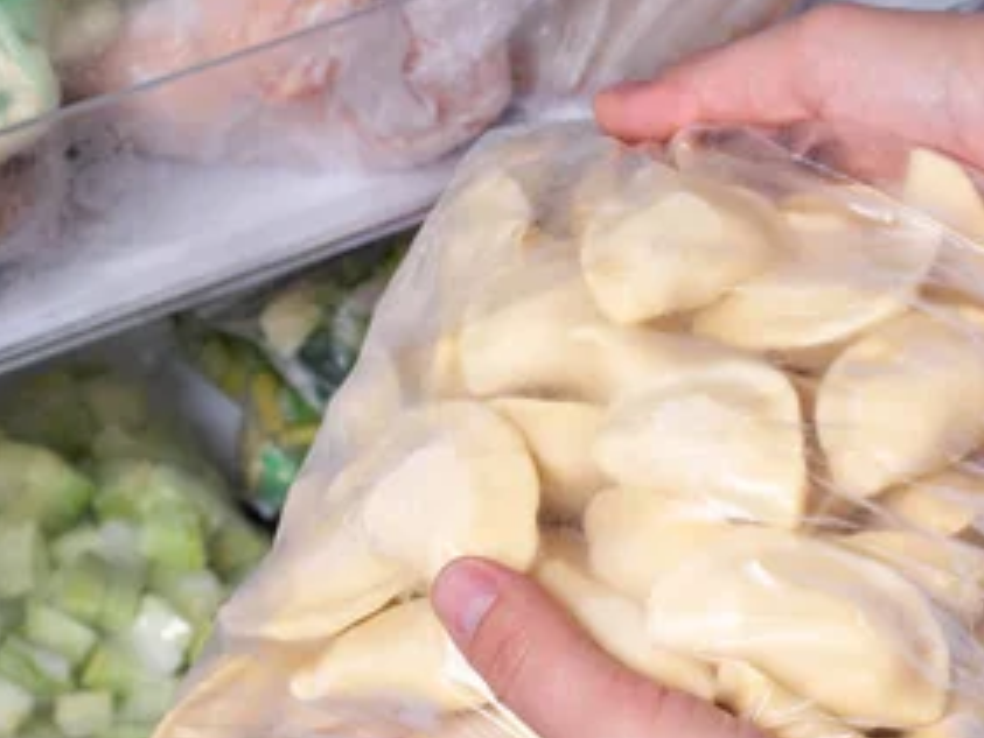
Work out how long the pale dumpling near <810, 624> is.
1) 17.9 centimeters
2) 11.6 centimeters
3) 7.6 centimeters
3) 7.6 centimeters
